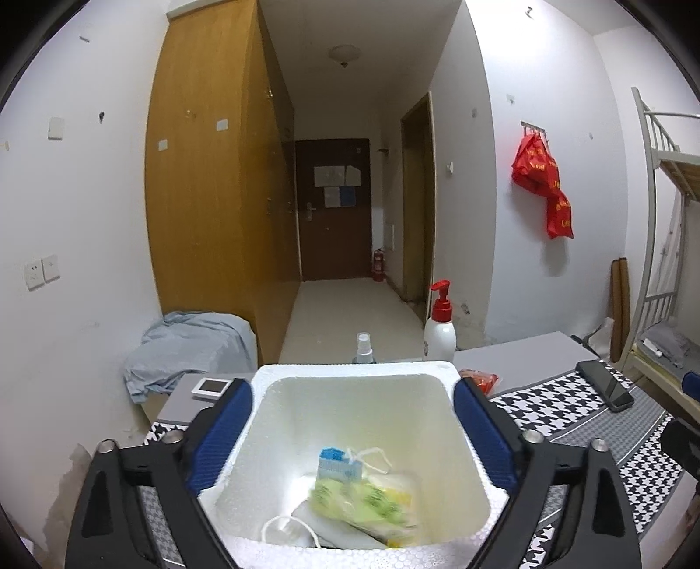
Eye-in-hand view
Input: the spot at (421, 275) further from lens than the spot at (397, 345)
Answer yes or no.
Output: Yes.
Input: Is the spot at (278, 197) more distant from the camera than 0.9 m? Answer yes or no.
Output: Yes.
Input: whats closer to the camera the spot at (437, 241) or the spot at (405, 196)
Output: The spot at (437, 241).
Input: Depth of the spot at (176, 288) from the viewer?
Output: 1.27 m.
